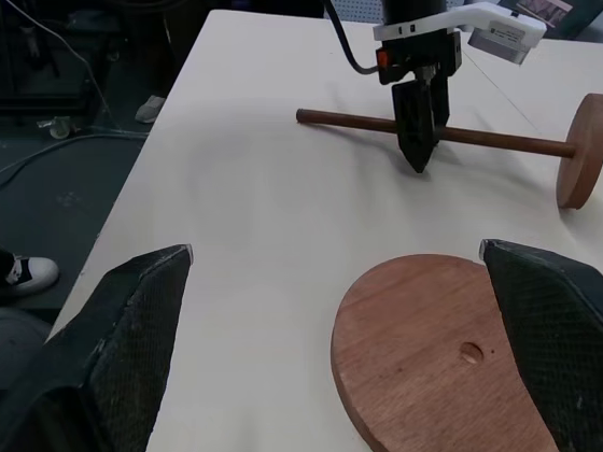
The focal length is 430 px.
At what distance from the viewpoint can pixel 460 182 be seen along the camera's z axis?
1.184 feet

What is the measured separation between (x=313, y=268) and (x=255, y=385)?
86mm

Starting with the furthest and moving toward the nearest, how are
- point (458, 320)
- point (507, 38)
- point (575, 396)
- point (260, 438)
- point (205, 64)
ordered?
point (205, 64) > point (507, 38) > point (458, 320) > point (260, 438) > point (575, 396)

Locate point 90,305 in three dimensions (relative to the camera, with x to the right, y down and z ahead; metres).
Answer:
(-0.033, 0.013, 0.067)

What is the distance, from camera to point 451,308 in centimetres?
23.9

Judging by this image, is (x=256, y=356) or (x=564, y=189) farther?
(x=564, y=189)

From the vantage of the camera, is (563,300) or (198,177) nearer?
(563,300)

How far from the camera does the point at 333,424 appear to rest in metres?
0.198

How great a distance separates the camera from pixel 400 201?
1.087ft

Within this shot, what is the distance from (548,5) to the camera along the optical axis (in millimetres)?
983

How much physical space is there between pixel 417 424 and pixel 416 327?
0.052m

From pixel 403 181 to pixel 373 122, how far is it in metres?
0.070

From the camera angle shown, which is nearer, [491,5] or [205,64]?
[491,5]

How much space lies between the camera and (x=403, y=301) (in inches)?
9.44

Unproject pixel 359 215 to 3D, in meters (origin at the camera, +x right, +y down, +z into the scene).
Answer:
(0.043, -0.008, 0.314)

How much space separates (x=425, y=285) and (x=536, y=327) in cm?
17.4

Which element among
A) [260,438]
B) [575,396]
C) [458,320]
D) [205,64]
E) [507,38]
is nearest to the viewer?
[575,396]

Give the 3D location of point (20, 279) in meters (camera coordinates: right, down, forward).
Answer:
(-0.768, 0.146, 1.145)

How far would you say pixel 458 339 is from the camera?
224mm

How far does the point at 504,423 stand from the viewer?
19.2 cm

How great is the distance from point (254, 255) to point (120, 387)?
0.212m

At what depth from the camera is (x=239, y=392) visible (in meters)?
0.205

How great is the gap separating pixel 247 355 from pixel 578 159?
0.908 feet
